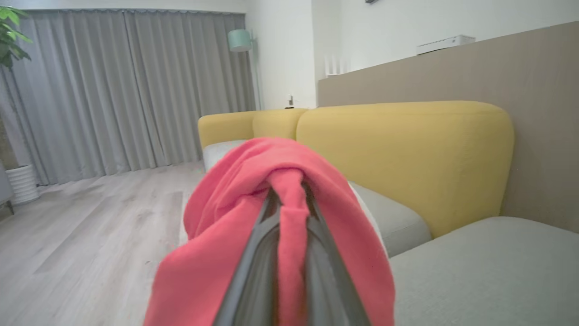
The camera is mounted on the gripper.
For this image, determine the depth of the spot at <226, 54>. Report lengths in m. Tell me briefly. Maybe 3.19 m.
Give me the range from the camera to the spot at <495, 296>. Report lengths in m. Tell me briefly. Roughly 0.34 m from the viewpoint.
The spot at <71, 304> nearer to the lens than the spot at <181, 20>? True or false? True.
How far off is the spot at <343, 95> from whoever took this picture? Report lengths in m. Tell me briefly. The camera is 1.52 m from the spot at <343, 95>.
From the camera's viewpoint, is the spot at <456, 151> closer in than the spot at <132, 65>? True or false? True.
